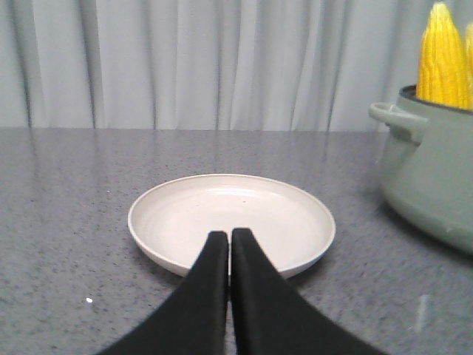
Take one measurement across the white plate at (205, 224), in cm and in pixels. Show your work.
Real size ≈ 18.7 cm
Edge pixels: (128, 223), (335, 226)
Size in the image = sqrt((335 - 128)^2 + (226 - 223)^2) = 207 px
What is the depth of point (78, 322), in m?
0.26
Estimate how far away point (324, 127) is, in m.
0.80
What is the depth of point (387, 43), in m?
0.74
